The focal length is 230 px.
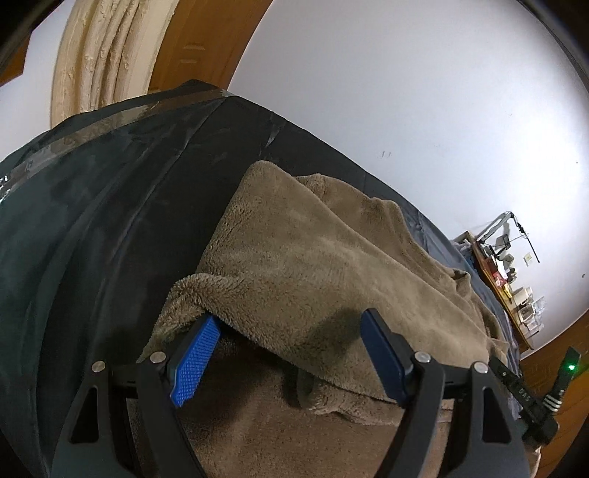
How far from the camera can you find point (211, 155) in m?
0.230

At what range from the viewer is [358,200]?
0.254m

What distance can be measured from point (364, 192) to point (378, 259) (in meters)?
0.234

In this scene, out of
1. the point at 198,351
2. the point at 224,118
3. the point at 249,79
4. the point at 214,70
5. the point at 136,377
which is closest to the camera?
the point at 136,377

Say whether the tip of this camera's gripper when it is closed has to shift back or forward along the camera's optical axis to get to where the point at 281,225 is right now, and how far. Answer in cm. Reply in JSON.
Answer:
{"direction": "forward", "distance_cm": 2.4}

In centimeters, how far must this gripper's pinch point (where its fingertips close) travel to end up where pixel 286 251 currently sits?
3.4

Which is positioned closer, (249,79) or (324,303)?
(324,303)

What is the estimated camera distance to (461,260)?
1.491 ft

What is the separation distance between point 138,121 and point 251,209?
0.757 feet

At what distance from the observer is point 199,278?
0.343ft

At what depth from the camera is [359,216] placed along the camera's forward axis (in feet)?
0.805

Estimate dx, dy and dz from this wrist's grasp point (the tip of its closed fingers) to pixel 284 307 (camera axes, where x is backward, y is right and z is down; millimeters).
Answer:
(20, -3, -5)

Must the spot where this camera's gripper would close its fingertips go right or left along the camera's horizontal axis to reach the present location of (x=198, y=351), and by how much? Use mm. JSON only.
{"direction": "left", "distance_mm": 37}

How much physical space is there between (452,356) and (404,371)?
0.137 m

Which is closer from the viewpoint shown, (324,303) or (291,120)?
(324,303)

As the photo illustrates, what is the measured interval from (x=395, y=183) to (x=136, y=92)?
5.224 ft

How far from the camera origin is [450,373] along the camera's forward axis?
0.058 metres

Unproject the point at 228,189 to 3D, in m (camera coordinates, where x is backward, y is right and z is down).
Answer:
(-0.207, -0.059, -0.057)

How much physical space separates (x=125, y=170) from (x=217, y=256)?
14.3 cm

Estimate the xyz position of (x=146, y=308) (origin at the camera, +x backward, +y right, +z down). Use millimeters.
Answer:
(-109, -85, 35)

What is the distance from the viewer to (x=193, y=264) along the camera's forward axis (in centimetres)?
14.3

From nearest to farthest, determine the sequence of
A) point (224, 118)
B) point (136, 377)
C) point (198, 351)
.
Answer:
point (136, 377) < point (198, 351) < point (224, 118)

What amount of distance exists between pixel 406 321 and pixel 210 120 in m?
0.349

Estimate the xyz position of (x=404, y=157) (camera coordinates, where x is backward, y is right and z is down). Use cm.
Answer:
(-130.1, 77.3, -61.8)

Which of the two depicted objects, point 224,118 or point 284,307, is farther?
point 224,118

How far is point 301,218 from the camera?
0.545ft

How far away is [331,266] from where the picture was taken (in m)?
0.139
